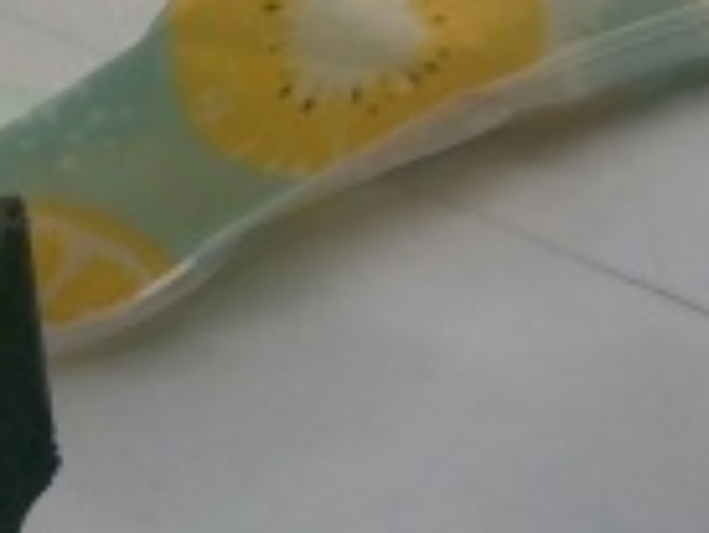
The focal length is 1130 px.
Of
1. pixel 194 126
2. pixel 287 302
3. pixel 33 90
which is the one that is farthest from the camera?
pixel 33 90

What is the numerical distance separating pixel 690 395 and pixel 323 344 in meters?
0.05

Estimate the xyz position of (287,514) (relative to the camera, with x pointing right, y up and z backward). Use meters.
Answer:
(-0.008, -0.031, -0.146)

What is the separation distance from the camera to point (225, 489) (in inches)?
5.89

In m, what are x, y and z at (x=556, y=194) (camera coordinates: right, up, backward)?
(0.028, 0.010, -0.154)

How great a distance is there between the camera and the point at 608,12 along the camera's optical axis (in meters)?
0.14

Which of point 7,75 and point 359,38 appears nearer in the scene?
point 359,38

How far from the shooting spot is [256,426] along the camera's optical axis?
0.15 metres

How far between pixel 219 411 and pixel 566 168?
0.188 feet

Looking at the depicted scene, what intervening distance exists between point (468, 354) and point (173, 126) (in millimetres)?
47

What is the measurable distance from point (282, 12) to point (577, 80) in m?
0.04

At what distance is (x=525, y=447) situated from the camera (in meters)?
0.14

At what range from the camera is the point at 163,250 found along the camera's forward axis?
14.3cm

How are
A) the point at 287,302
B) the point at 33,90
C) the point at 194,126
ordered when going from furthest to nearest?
the point at 33,90, the point at 287,302, the point at 194,126

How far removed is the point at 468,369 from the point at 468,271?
0.046 feet

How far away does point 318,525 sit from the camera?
0.14 m

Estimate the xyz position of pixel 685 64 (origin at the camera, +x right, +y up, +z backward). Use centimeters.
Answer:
(4.5, 2.7, -14.5)

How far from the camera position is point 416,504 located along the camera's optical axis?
141 millimetres

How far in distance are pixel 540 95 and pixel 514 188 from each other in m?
0.02

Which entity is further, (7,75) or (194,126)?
(7,75)

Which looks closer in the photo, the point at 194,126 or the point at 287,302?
the point at 194,126

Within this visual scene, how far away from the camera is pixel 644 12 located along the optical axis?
139mm

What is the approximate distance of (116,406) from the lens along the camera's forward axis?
0.524 ft
